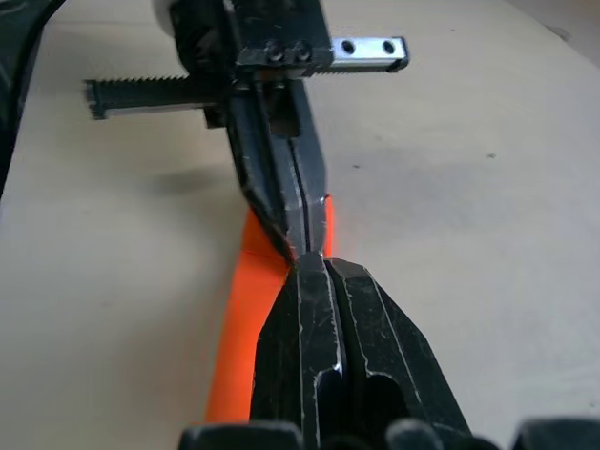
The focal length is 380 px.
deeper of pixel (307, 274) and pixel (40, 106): pixel (40, 106)
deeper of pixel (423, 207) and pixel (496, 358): pixel (423, 207)
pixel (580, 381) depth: 13.1 cm
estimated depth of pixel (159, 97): 13.0 cm
